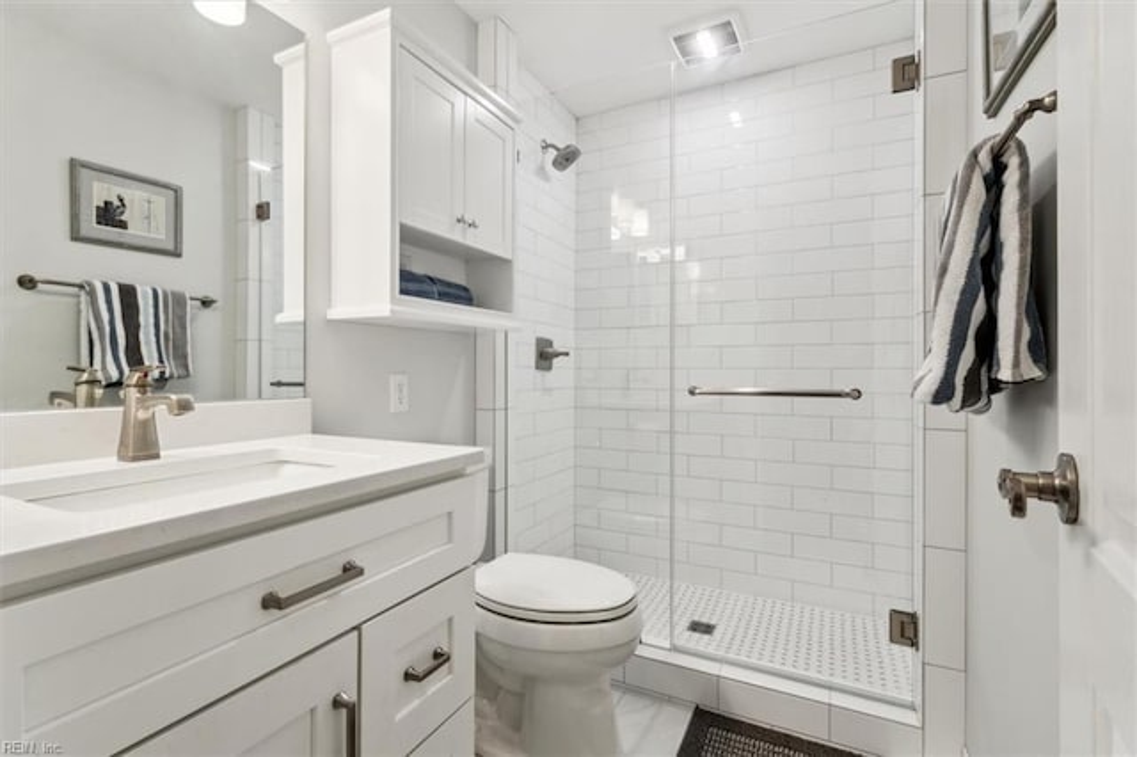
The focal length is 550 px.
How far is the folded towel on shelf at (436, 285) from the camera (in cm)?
158.2
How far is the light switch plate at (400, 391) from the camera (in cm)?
166.6
